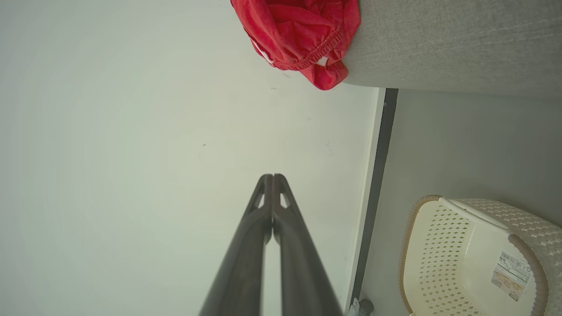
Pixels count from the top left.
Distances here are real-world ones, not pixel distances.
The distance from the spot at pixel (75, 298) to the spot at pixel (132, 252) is 36.8 cm.
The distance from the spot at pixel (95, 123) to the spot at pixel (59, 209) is 32.7 cm.
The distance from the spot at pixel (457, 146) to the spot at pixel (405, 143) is 16.7 cm.
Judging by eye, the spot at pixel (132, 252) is 75.1 cm from the camera.
